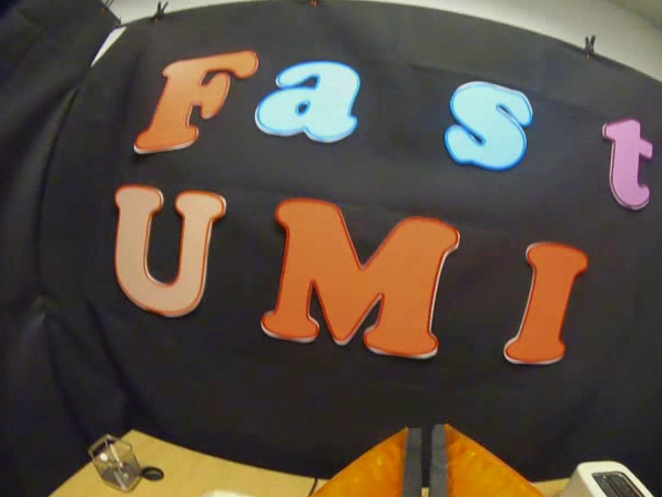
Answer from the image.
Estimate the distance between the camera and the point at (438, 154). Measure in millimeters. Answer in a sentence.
Looking through the camera, the point at (438, 154) is about 559 millimeters away.

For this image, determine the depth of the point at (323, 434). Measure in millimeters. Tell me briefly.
The depth of the point at (323, 434) is 577 millimeters.

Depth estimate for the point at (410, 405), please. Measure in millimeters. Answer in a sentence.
The z-distance from the camera to the point at (410, 405) is 566 millimeters.

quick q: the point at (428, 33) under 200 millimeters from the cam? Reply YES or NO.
NO

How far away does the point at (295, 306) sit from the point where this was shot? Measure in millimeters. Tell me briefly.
The point at (295, 306) sits 584 millimeters from the camera.

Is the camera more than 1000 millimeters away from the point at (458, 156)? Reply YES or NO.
NO

